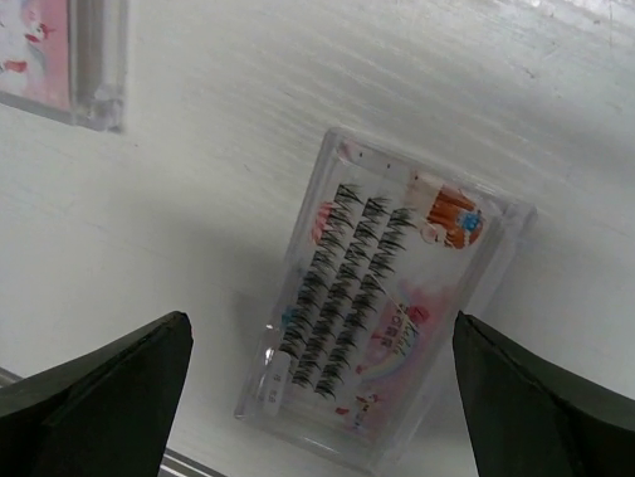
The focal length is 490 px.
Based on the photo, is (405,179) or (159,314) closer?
(405,179)

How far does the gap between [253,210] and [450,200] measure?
0.210ft

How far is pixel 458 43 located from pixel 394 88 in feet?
0.067

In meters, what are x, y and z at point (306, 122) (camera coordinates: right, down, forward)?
(-0.003, -0.035, 0.151)

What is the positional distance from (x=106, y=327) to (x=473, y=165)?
15.5 centimetres

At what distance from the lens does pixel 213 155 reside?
16.2 centimetres

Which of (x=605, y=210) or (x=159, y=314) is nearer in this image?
(x=605, y=210)

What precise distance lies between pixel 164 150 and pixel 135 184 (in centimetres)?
1.8

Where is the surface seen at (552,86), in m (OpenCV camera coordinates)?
(0.063, -0.040, 0.130)

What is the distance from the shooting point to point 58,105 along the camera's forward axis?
0.511 feet

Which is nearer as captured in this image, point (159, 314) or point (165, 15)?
point (165, 15)

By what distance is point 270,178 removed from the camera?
16.0cm

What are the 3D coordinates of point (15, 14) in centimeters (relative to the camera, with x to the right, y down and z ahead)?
(-8.6, -6.4, 14.9)

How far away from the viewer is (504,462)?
10.2cm

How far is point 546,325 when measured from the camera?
153 millimetres

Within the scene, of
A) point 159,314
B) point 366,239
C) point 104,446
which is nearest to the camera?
point 104,446

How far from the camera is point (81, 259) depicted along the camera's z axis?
0.192 metres

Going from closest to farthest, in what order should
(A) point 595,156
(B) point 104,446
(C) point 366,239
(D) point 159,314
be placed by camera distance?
1. (B) point 104,446
2. (A) point 595,156
3. (C) point 366,239
4. (D) point 159,314

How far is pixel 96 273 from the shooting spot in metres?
0.193

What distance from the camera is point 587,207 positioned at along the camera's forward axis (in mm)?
138

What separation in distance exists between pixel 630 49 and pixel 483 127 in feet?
0.130

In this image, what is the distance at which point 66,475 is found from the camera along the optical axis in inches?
3.28

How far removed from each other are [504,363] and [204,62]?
119 mm
